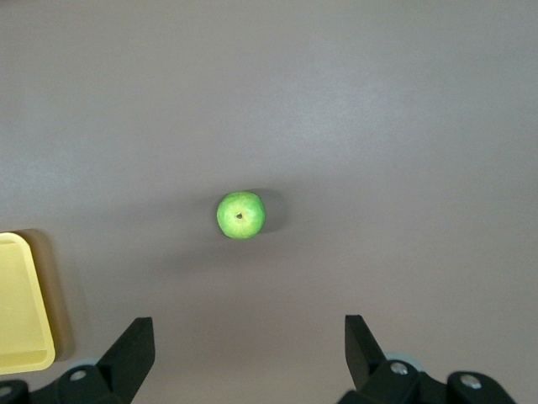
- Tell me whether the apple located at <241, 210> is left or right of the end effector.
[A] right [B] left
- B
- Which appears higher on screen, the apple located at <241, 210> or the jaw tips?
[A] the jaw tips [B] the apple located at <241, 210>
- B
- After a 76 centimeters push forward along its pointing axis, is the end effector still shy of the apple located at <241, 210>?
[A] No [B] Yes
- A
